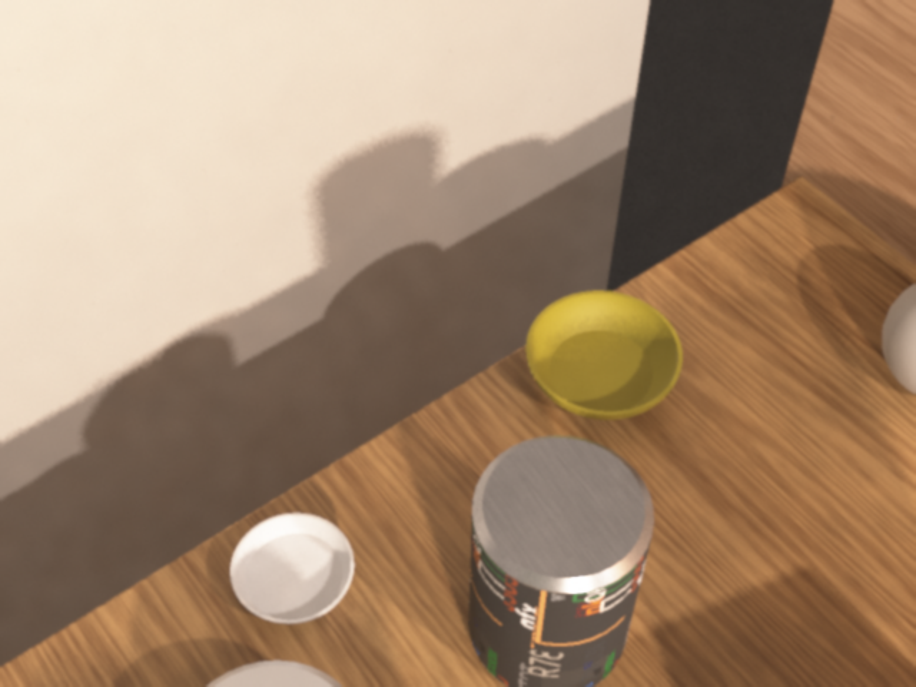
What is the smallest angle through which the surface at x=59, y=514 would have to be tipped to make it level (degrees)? Around 90 degrees.
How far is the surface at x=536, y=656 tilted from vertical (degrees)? Around 0 degrees.
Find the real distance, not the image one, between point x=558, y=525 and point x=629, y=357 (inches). Around 8.0 in.
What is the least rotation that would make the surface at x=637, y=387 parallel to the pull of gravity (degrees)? Around 90 degrees.
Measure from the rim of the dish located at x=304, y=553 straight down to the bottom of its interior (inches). Around 0.4 in.
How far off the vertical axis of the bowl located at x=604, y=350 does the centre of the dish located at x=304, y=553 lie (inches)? Around 7.8 in.
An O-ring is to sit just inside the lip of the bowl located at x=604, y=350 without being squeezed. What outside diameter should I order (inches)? Around 3.0 in.
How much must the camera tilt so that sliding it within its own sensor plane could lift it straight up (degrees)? Around 52 degrees.
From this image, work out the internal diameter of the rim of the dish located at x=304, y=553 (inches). Around 2.2 in.
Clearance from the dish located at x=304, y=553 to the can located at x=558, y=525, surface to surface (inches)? Around 2.2 in.
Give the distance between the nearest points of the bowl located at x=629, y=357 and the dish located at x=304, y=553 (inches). Around 5.0 in.
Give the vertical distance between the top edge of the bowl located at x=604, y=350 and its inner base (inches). Around 0.7 in.
